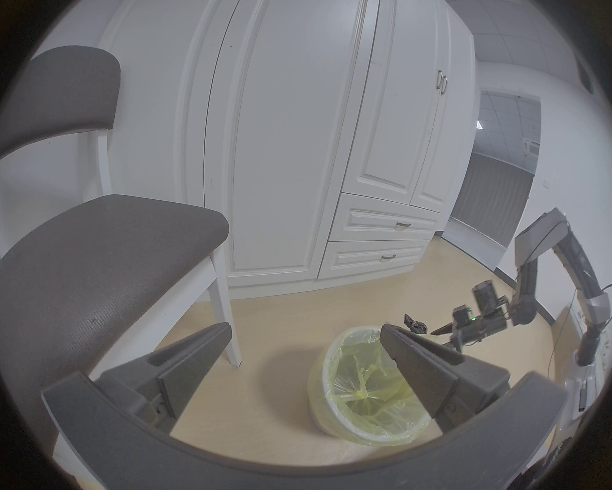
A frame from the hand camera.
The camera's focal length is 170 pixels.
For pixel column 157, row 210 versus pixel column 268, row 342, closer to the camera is pixel column 157, row 210.
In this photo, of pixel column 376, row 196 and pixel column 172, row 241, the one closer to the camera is pixel column 172, row 241.
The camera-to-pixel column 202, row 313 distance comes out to 20.2 inches.
